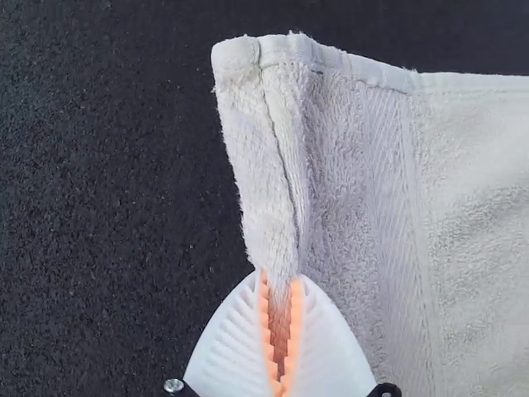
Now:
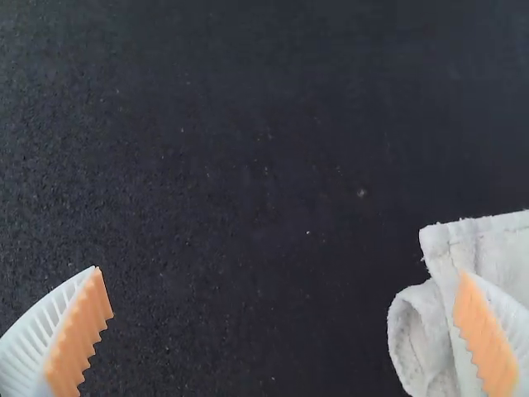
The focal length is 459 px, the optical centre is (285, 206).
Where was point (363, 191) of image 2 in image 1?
out of view
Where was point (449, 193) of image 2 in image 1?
out of view
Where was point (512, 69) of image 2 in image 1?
out of view
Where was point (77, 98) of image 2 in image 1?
[30, 280]
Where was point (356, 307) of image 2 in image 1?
out of view
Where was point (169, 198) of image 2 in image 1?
out of view
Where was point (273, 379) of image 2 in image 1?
out of view
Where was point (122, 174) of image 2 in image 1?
out of view
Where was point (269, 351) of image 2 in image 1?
out of view
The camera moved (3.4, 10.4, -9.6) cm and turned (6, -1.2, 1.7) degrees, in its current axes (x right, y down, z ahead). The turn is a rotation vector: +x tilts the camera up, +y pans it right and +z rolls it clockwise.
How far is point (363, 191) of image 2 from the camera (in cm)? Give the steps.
In image 1: out of view, so can't triangulate
Estimated depth ≈ 23.3 cm
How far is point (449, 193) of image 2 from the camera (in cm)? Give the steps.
In image 1: out of view, so can't triangulate
Estimated depth ≈ 24.0 cm
